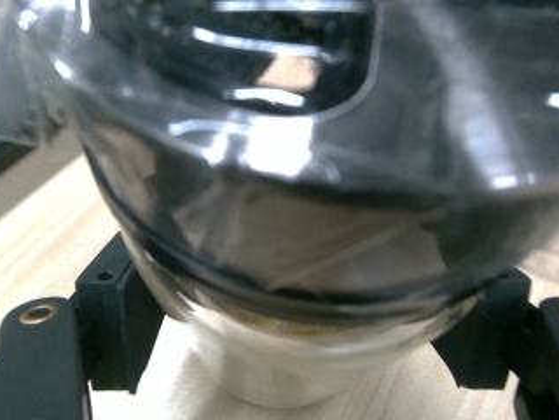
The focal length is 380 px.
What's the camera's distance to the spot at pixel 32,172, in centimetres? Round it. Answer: I'd estimate 15 centimetres.
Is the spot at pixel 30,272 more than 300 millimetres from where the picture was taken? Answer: no
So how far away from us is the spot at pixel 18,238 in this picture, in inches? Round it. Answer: Close to 5 inches.
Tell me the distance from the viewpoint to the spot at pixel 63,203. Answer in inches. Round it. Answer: Depth: 6 inches.
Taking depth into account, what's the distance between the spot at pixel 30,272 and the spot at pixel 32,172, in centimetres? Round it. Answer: Looks like 5 centimetres.
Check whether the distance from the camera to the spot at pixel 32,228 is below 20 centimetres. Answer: yes
